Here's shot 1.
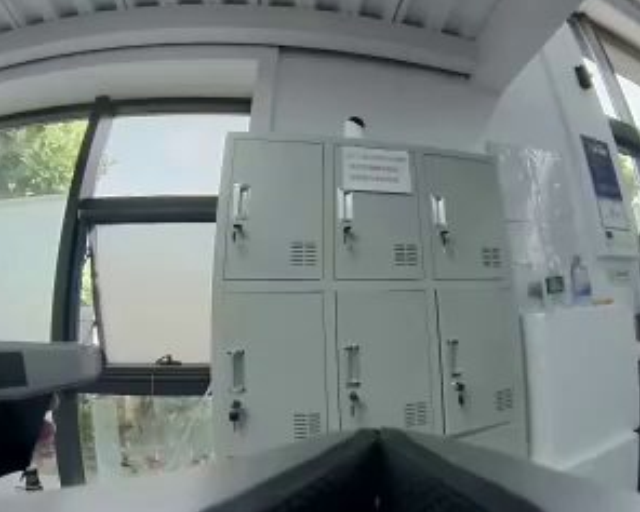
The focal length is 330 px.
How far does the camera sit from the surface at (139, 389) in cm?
142
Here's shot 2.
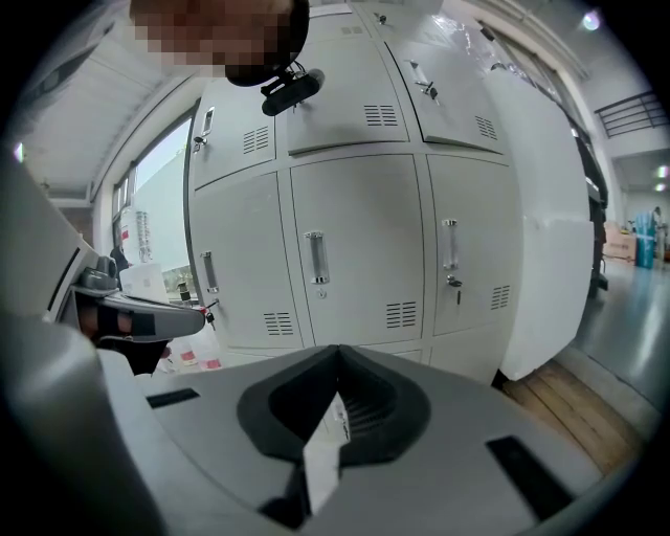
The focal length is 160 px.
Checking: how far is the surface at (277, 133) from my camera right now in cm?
28
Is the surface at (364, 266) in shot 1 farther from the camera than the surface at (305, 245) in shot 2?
Yes
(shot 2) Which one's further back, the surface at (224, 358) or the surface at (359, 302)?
surface at (224, 358)
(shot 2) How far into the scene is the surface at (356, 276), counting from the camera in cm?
33
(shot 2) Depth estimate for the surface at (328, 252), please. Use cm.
32
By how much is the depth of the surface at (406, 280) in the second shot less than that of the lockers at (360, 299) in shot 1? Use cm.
55
